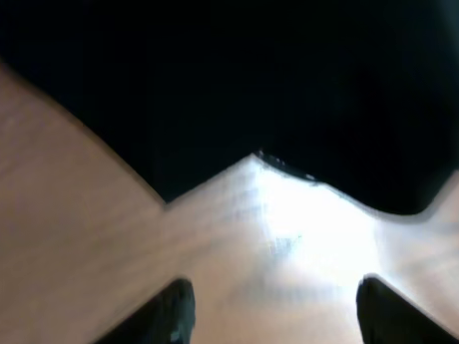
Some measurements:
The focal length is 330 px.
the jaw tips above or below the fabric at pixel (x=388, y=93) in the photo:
below
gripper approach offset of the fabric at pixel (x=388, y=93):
2.5 in
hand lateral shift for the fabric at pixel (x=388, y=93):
1.8 in right
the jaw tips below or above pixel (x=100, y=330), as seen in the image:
above
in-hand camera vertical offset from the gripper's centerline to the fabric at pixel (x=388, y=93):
1.8 in up
